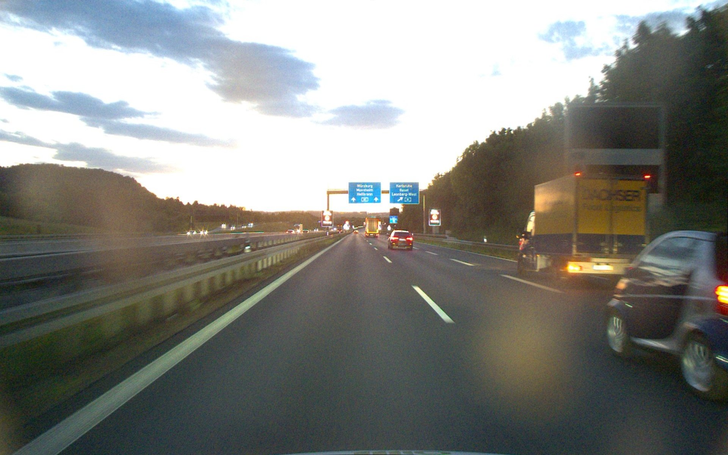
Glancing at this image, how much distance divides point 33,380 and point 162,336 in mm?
2125

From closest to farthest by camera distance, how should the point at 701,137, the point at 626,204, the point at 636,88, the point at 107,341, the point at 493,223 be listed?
1. the point at 107,341
2. the point at 626,204
3. the point at 701,137
4. the point at 636,88
5. the point at 493,223

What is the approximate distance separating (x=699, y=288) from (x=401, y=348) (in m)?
3.44

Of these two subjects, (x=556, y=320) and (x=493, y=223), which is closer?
(x=556, y=320)

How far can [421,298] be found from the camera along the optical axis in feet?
43.4

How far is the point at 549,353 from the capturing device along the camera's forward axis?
25.1 ft

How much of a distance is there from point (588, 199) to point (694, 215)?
12771 mm

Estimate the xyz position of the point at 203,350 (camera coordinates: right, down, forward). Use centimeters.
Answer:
(-202, 147, 744)

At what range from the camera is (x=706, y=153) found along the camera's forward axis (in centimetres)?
3058

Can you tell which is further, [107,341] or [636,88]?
[636,88]

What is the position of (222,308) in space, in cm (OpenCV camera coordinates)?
(-278, 151, 1149)

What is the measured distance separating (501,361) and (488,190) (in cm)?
6484

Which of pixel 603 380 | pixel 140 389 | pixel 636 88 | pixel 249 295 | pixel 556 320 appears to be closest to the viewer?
pixel 140 389

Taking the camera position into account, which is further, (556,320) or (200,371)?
(556,320)

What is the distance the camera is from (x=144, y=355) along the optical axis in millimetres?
7322

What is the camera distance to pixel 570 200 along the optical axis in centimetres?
1675

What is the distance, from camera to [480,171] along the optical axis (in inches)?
2865

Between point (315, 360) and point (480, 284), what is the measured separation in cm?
1085

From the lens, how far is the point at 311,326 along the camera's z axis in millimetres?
9372

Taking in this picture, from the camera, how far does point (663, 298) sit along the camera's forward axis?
656 centimetres

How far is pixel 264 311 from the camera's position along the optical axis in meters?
11.0

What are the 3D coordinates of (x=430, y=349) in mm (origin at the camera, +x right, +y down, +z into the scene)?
(767, 1513, 7749)

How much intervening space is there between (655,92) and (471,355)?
3195 centimetres
